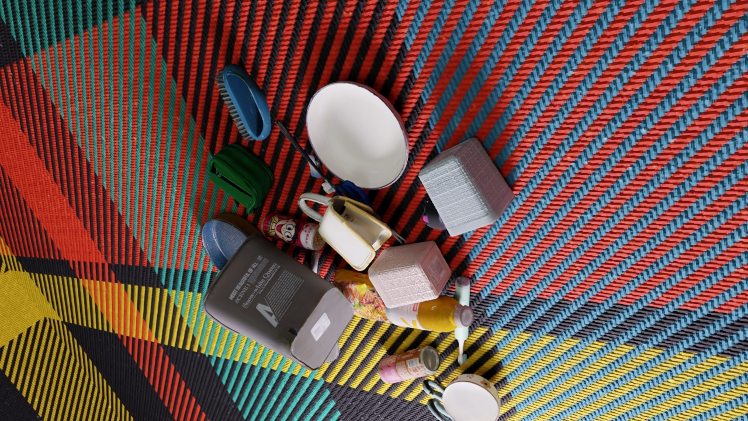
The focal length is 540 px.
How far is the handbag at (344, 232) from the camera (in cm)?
97.2
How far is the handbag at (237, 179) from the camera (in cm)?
109.9
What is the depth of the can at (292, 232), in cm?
110.2
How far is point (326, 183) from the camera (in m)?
0.955
